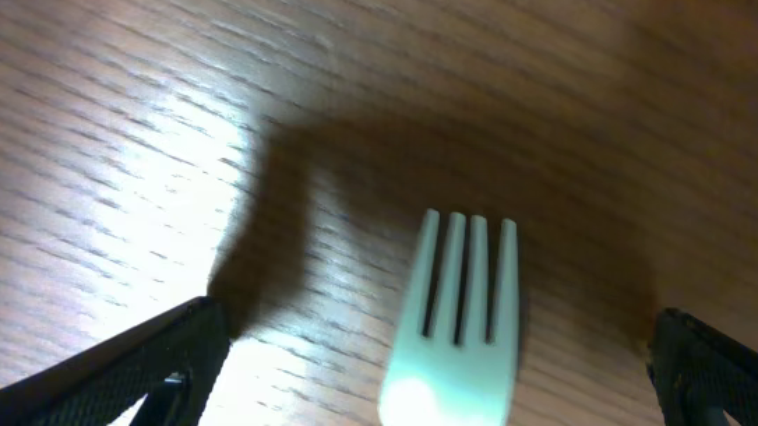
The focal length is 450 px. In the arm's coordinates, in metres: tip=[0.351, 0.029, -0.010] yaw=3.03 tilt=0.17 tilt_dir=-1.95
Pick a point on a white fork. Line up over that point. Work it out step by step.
White fork: at (448, 382)
Spot straight below the gripper: (433, 339)
Offset right in the picture ≈ 0.003 m
Offset up in the picture ≈ -0.006 m
Picture right, in the arm's axes = (cos(yaw), sin(yaw)) = (cos(3.03), sin(3.03)) = (-0.994, 0.111)
Picture up, in the arm's axes = (-sin(yaw), cos(yaw)) = (-0.111, -0.994)
Move = offset right · picture right + offset up · picture up = 0.003 · (-0.994, 0.111) + (-0.006) · (-0.111, -0.994) = (-0.002, 0.006) m
Goal = tip + move = (0.351, 0.029) + (-0.002, 0.006) = (0.349, 0.035) m
Distance to move = √((-0.002)² + 0.006²) = 0.006 m
Lined up before moving (within 0.02 m)? 0.006 < 0.02, so yes
